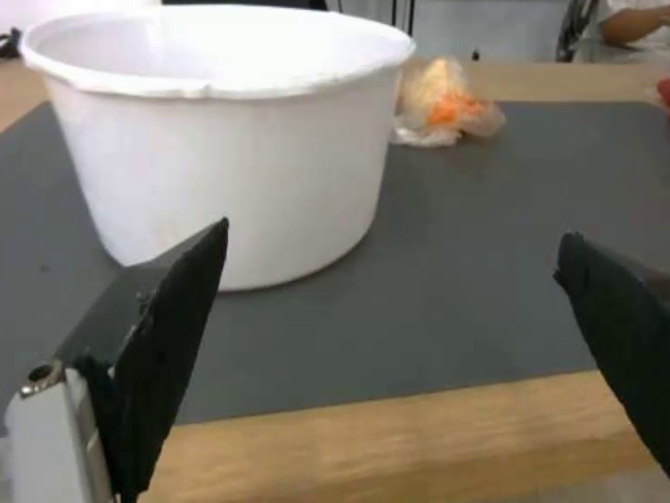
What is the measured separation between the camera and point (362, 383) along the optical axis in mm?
204

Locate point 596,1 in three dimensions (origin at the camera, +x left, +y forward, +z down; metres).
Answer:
(-1.172, 1.860, -0.841)

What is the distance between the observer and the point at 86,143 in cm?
23.1

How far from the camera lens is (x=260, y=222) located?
23.8 centimetres

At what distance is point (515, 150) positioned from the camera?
0.443 m

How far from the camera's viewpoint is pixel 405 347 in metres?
0.222

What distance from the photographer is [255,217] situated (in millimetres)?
236

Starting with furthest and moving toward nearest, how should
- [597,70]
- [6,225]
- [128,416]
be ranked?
[597,70]
[6,225]
[128,416]

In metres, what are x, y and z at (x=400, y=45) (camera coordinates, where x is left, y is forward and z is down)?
(-0.045, 0.292, -0.106)

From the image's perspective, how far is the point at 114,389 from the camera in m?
0.078

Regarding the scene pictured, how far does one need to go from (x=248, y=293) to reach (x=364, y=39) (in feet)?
0.591

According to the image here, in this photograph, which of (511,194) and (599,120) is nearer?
(511,194)

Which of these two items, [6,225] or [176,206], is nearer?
[176,206]

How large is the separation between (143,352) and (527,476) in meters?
0.168

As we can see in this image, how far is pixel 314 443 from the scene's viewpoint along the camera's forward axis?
0.179 metres

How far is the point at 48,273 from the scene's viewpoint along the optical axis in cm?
25.9

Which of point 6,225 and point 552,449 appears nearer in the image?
point 552,449

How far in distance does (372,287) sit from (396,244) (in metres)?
0.046

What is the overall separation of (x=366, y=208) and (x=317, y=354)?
98mm

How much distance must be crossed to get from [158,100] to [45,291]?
115 mm

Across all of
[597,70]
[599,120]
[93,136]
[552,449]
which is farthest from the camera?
[597,70]

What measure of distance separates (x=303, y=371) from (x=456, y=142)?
0.310 m

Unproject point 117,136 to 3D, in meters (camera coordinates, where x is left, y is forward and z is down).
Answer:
(0.107, 0.217, -0.043)
